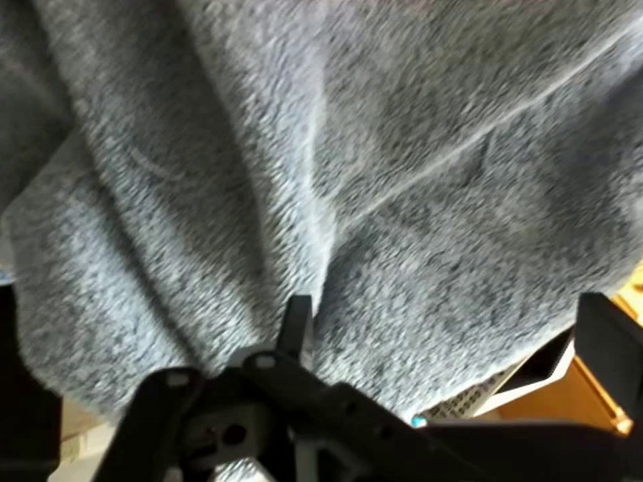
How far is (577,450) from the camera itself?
0.084 meters

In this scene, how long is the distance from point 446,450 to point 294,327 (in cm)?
6.4

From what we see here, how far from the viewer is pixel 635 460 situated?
7.1 cm

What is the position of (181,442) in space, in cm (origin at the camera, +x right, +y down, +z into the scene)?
(-2.6, 3.8, 9.4)

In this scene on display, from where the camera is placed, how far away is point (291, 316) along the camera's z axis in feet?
0.457

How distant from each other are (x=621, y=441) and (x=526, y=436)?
17mm

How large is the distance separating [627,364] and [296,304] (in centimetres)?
9.2

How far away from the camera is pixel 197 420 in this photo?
4.09 inches

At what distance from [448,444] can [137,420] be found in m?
0.058

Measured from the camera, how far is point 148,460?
8.6 centimetres

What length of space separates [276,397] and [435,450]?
38mm

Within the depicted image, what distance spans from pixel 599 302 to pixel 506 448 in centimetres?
7.7

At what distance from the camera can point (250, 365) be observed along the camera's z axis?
0.375 ft

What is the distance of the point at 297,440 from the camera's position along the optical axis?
3.78 inches

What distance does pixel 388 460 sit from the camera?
0.251 ft

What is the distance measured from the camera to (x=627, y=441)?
7.5cm

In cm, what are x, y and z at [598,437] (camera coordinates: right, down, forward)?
(5.1, 3.6, 8.7)

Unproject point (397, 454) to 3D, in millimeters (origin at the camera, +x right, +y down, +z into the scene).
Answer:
(12, 34, 77)
